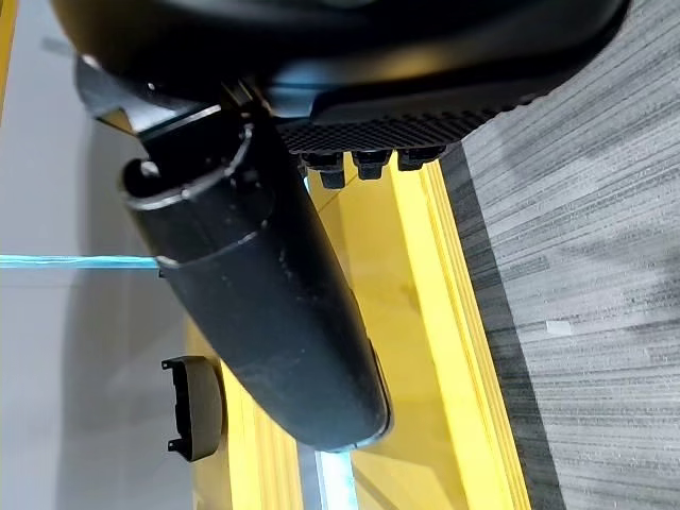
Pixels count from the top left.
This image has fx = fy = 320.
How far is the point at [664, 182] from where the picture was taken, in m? 0.552 metres
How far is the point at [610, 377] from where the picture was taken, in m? 0.609 metres
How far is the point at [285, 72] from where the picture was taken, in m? 0.051 metres
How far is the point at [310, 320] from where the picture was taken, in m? 0.065 metres
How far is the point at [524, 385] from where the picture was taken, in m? 0.739 metres
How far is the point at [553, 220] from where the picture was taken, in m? 0.701 metres
